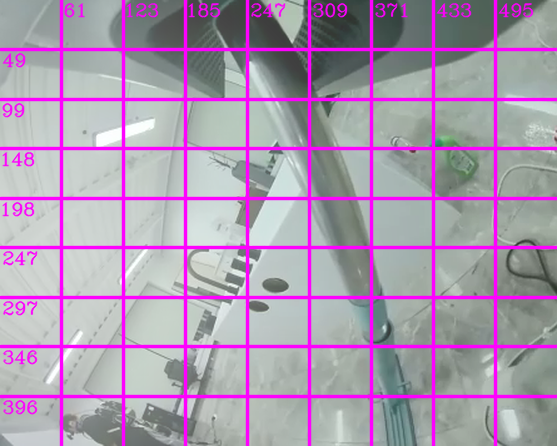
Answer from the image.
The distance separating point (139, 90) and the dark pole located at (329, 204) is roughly 3.49 metres.
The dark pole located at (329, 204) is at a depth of 0.10 metres.
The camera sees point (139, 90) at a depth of 1.99 metres.
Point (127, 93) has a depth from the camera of 1.83 metres.
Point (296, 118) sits 0.08 metres from the camera.
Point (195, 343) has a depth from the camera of 4.65 metres.
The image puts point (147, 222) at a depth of 4.24 metres.
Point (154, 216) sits 4.49 metres from the camera.
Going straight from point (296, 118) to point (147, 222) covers 5.35 metres.
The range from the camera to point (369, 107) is 1.48 metres.
